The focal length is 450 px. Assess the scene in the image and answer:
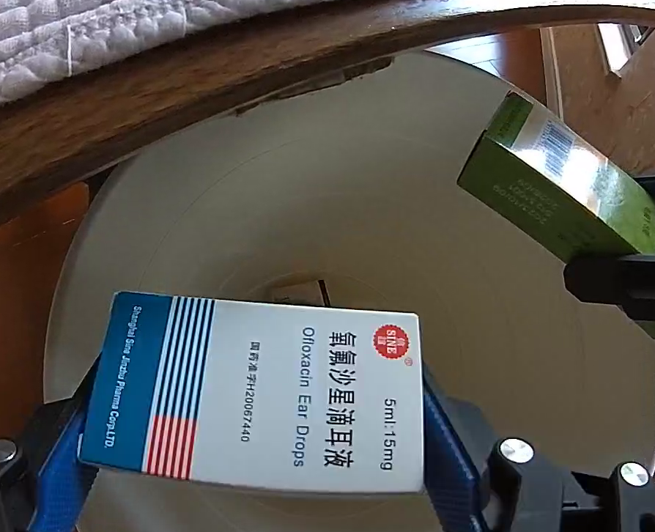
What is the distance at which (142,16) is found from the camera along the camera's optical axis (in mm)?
79

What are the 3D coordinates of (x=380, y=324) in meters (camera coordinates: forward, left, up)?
(0.090, -0.011, -0.012)

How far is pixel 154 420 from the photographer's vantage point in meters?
0.074

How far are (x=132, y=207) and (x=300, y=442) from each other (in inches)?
3.59

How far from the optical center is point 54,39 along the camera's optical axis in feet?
0.241

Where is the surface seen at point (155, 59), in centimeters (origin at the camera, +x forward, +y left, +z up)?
(8.5, 3.6, 4.5)

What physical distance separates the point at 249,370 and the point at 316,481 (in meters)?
0.024

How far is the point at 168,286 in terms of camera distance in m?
0.138

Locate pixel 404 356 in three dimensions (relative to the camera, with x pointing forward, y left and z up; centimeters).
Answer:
(8.7, -1.5, -1.8)

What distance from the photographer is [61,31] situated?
2.90 inches

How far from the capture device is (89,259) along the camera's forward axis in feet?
0.395

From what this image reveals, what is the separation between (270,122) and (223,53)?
0.190 ft

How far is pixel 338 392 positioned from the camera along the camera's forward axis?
0.082m

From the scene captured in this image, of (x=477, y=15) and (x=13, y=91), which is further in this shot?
(x=477, y=15)

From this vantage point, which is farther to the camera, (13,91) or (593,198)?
(593,198)

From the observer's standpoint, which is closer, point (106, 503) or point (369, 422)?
point (369, 422)

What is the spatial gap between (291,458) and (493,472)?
0.122 ft

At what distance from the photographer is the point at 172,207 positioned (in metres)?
0.137

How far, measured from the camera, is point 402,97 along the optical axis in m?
0.164

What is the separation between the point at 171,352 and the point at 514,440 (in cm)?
6.8

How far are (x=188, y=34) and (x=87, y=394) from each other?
0.082m
